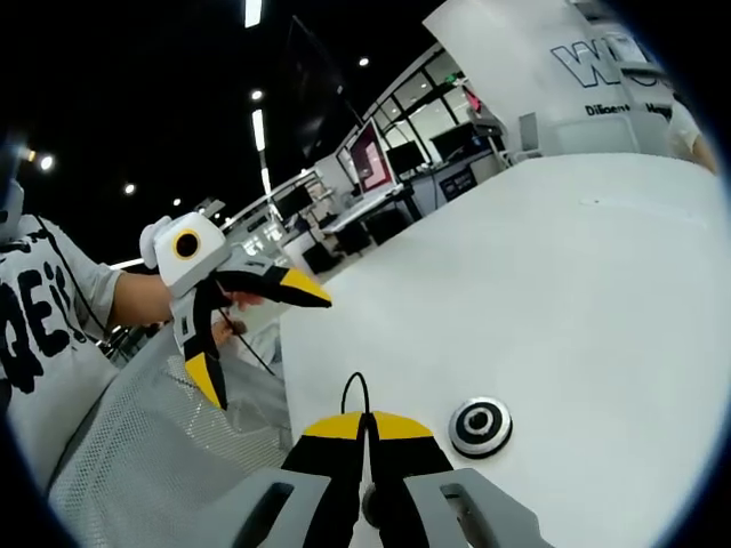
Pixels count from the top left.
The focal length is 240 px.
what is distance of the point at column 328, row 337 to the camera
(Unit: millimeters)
362 mm
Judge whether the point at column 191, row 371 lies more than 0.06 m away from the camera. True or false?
True
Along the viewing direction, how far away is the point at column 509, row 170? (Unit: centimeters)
67.8 cm
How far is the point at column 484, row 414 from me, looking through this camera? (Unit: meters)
0.127 m
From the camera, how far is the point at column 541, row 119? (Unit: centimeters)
104.4 cm
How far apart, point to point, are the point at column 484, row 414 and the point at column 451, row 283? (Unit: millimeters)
207 mm
